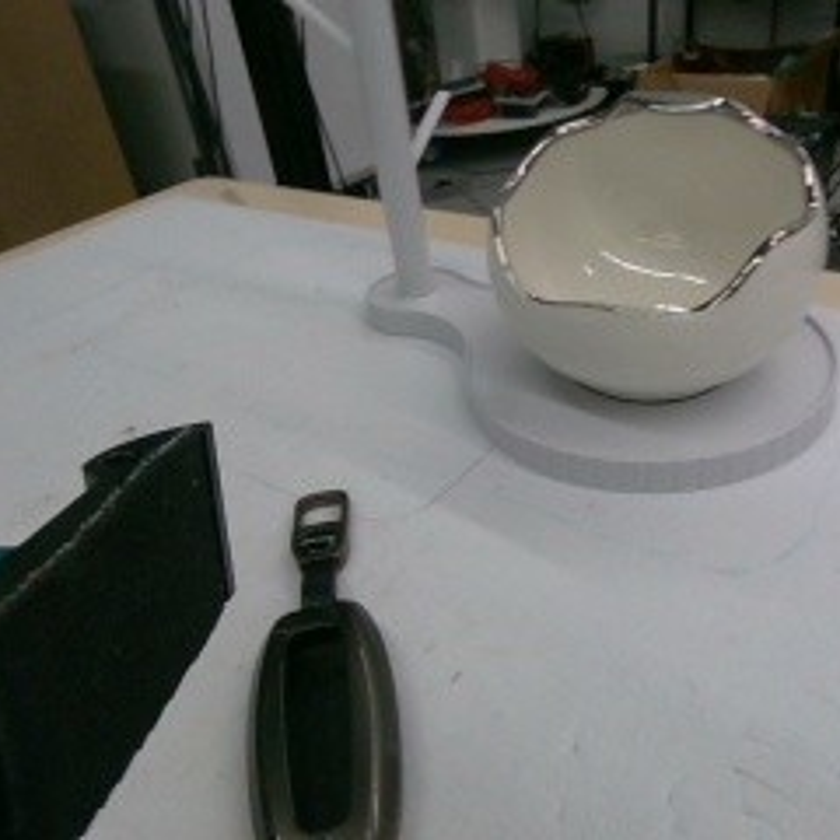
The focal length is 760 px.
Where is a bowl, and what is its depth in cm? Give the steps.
Position in the image: (659, 218)
Edge pixels: (658, 103), (658, 400)
Span in pixels = 400 - 103 = 297 px
Real span ≈ 12.5 cm
Depth = focal length * real span / span in pixels = 760 * 12.5 / 297 = 32.0 cm
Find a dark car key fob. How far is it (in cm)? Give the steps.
Position in the image: (327, 726)
Edge pixels: (260, 665), (386, 665)
Span in pixels = 386 - 260 = 126 px
Real span ≈ 3.7 cm
Depth = focal length * real span / span in pixels = 760 * 3.7 / 126 = 22.3 cm
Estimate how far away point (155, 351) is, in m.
0.43
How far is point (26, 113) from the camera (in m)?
1.73
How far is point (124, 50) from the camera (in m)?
1.96
